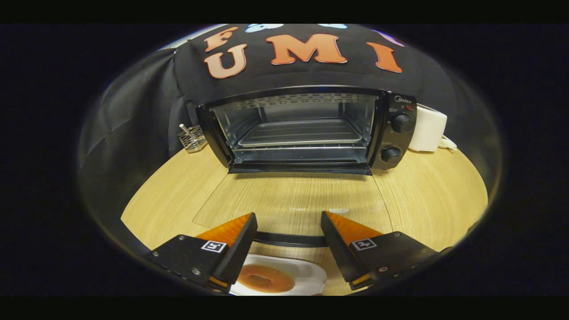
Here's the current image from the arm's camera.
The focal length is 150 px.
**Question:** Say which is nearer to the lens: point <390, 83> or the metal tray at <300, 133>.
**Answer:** I'd say the metal tray at <300, 133>.

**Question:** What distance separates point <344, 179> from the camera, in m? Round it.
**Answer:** 0.25 metres.

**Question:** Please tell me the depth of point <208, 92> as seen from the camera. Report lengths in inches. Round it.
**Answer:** The depth is 26 inches.

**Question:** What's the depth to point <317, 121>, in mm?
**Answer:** About 348 millimetres.

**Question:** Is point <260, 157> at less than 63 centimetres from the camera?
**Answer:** yes

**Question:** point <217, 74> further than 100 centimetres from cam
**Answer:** no

